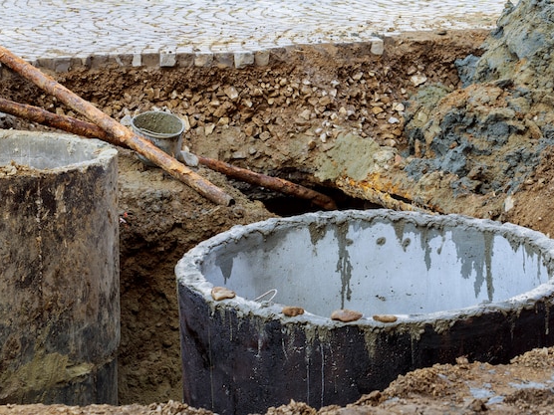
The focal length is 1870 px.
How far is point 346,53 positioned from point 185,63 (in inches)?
60.5

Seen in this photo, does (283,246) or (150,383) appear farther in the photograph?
(150,383)

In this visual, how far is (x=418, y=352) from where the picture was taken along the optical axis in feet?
24.7

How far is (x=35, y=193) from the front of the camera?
30.9 feet

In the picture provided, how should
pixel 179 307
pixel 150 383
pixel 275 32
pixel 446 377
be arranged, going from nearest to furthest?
1. pixel 446 377
2. pixel 179 307
3. pixel 150 383
4. pixel 275 32

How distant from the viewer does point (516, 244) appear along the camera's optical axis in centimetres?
939

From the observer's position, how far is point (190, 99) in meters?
16.1

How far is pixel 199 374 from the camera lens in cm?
843

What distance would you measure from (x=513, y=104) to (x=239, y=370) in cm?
685

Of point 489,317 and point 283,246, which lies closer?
point 489,317

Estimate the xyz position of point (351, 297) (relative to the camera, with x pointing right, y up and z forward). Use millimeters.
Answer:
(417, -504, 10488)

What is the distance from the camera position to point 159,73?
16.0 m

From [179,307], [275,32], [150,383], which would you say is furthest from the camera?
[275,32]

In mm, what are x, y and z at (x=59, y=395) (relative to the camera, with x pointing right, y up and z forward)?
(-1209, -1046, 10358)

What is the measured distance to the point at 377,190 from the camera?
14.8m

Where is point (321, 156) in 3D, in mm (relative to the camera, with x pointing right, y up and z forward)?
(376, 431, 15842)

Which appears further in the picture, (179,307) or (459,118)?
(459,118)

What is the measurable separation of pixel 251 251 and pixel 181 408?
3.24 m

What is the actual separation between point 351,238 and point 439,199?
11.5 feet

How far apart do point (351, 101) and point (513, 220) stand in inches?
174

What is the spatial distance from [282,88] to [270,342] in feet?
28.1

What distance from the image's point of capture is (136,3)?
22454 mm

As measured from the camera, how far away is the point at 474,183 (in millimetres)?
13563
